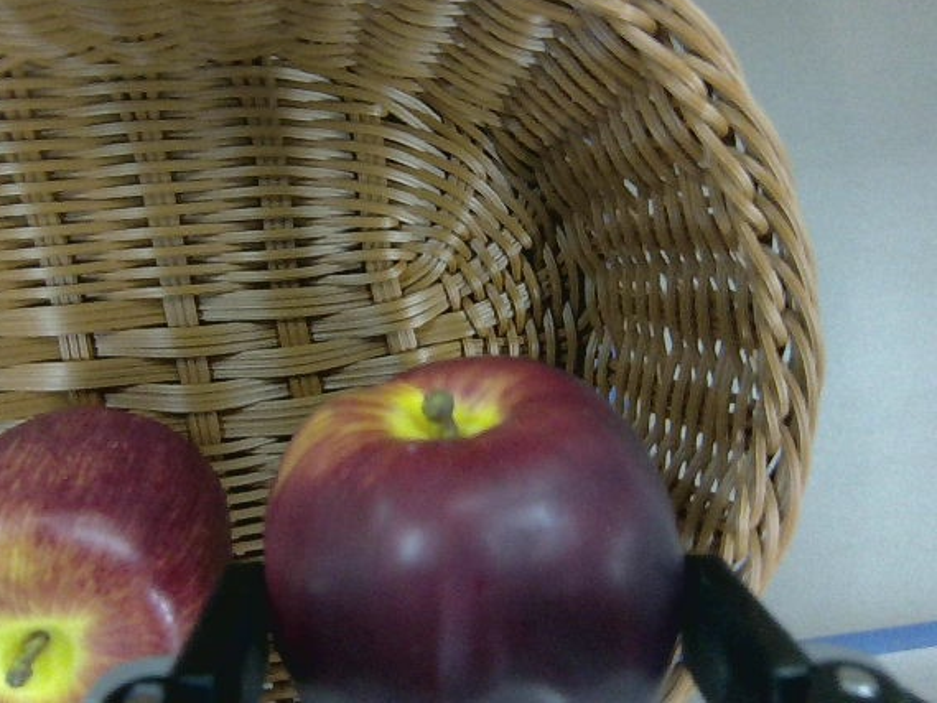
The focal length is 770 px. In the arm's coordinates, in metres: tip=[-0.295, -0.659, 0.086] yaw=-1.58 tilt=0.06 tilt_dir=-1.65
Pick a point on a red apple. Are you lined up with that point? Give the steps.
Red apple: pixel (478, 550)
Where the gripper would land: (469, 583)
Error right in the picture ≈ -0.003 m
Error up in the picture ≈ 0.023 m
Picture right, in the arm's axes = (cos(yaw), sin(yaw)) = (cos(-1.58), sin(-1.58)) = (-0.009, -1.000)
Picture up, in the arm's axes = (-sin(yaw), cos(yaw)) = (1.000, -0.009)
Move = error right × picture right + error up × picture up = -0.003 × (-0.009, -1.000) + 0.023 × (1.000, -0.009) = (0.023, 0.003) m
New position = tip + move = (-0.295, -0.659) + (0.023, 0.003) = (-0.272, -0.656) m
Length of the move = √(0.023² + 0.003²) = 0.023 m
Lined up (within 0.02 m)? 0.023 ≥ 0.02, so no
